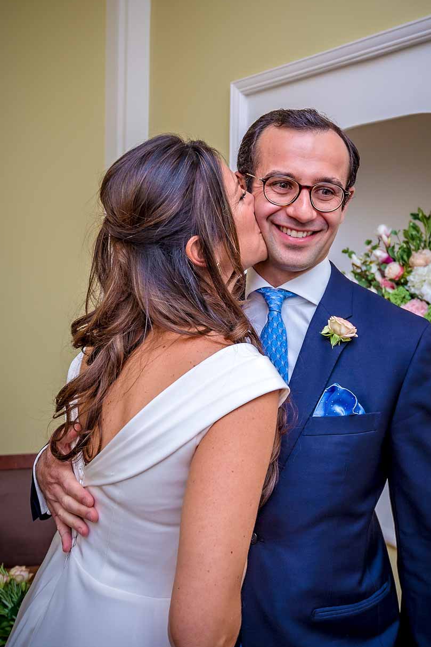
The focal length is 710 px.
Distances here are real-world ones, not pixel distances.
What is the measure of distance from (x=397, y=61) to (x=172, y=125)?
1.48 m

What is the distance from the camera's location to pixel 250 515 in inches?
41.6

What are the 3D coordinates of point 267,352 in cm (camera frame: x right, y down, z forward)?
(11, 6, 154)

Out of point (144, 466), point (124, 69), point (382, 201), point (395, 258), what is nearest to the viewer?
point (144, 466)

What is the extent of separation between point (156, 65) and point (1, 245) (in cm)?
119

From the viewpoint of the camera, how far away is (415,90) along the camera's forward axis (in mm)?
2140

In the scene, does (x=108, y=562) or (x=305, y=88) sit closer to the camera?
(x=108, y=562)

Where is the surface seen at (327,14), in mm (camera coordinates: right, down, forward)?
(399, -1097, 2477)

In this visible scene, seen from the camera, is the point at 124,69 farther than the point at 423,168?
Yes

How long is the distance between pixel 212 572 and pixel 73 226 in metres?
2.92

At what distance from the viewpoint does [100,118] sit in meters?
3.74

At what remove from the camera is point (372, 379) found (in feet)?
4.74

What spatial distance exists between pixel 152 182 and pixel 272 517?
2.29 feet

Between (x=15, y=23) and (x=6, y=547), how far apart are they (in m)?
2.46

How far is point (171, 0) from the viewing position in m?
3.41

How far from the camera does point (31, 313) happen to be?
366 centimetres

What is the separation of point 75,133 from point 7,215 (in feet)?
1.84

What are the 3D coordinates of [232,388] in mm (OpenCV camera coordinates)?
(25, 98, 1069)

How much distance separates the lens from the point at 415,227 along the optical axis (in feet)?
7.64

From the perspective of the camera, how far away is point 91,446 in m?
1.29

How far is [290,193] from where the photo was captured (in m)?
1.71

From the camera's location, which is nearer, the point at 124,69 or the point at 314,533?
the point at 314,533

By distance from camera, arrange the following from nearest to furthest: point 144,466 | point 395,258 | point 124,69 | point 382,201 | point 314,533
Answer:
point 144,466 → point 314,533 → point 395,258 → point 382,201 → point 124,69
